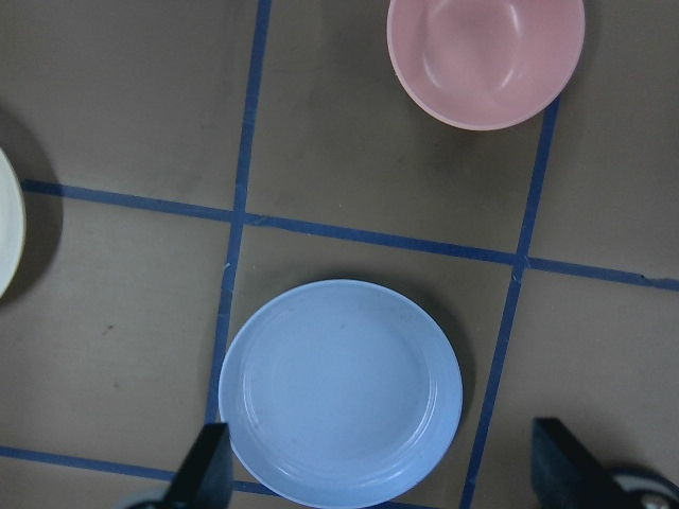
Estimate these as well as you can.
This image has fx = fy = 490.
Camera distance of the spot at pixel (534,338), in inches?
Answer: Approx. 16.8 inches
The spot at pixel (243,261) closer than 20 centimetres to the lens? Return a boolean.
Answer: False
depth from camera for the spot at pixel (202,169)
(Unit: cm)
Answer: Approx. 40.4 centimetres
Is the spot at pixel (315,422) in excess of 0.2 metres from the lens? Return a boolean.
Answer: True
